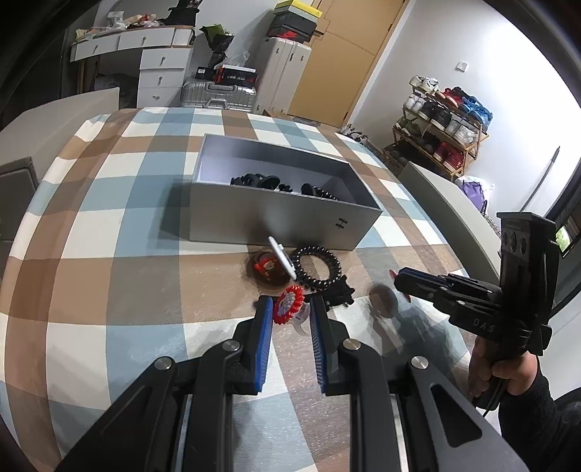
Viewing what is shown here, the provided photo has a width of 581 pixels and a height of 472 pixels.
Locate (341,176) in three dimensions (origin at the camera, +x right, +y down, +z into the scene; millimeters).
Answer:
(66, -95, 282)

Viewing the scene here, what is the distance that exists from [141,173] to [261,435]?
0.298 metres

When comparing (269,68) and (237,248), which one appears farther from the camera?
(269,68)

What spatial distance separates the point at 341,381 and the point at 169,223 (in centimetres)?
19.9

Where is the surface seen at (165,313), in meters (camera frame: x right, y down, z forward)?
(-0.092, 0.048, 0.141)

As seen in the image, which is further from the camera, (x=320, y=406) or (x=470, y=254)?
(x=470, y=254)

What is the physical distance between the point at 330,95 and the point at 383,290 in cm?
237.4

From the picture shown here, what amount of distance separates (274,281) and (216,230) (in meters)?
0.068

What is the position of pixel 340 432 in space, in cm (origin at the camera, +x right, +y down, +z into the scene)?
(3.6, 13.7, 12.1)

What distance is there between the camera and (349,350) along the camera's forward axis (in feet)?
0.242

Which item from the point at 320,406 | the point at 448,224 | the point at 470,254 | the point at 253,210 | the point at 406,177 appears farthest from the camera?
the point at 406,177

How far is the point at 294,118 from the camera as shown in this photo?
6.537ft

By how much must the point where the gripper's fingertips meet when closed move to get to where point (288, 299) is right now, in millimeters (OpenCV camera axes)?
(-1, -7, -14)

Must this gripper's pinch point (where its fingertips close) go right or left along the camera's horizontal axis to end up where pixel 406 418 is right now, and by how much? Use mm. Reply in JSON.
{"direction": "right", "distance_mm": 38}

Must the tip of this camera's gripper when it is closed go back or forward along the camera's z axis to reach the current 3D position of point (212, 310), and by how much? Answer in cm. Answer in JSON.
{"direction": "forward", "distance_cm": 2.7}

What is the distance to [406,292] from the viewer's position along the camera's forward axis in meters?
0.186

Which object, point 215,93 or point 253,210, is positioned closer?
point 253,210

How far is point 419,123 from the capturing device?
1337 mm

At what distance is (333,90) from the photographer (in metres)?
1.877

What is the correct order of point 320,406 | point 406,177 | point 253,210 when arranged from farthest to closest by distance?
point 406,177 → point 253,210 → point 320,406

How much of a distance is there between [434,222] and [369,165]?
20.5 cm

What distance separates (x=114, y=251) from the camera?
15.3cm

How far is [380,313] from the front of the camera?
210mm

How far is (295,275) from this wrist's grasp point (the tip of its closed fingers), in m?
0.053

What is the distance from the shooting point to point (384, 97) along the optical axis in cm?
176.6

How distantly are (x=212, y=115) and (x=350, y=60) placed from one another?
213.8 centimetres

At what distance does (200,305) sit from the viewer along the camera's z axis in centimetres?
15.7
